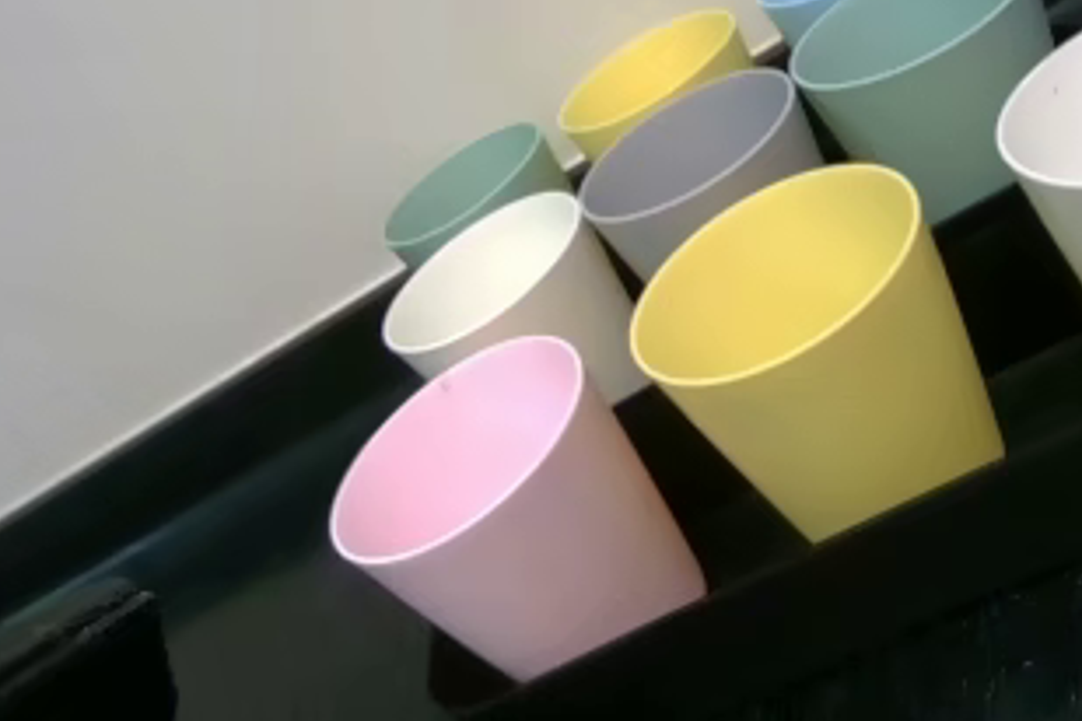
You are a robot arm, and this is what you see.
How much is the width of the pink cup seen at (498, 512) (cm)?
6.8
Could you work out the distance between the pink cup seen at (498, 512) and the yellow cup seen at (807, 267) (cm)?
10.5
